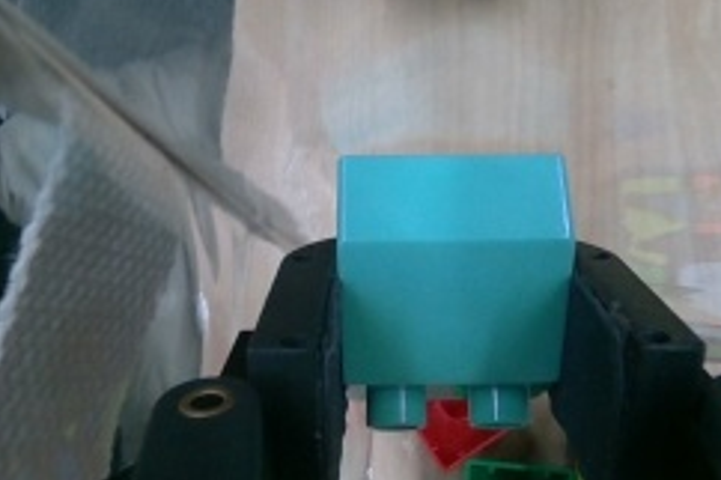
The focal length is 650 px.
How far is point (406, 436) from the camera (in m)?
0.22
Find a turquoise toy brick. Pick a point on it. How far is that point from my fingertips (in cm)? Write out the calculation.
Where the fingertips would meet: at (439, 295), depth ≈ 11.2 cm
Turquoise toy brick: at (454, 222), depth ≈ 9.6 cm
Ahead = object depth - fingertip depth = 9.6 - 11.2 = -1.6 cm
Right of the fingertips ≈ 0.1 cm
Down from the fingertips ≈ -1.2 cm
Total distance = √(ahead² + right² + down²) = √((-1.6)² + 0.1² + (-1.2)²) = 2.0 cm
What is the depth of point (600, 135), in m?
0.24
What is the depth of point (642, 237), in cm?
22.6
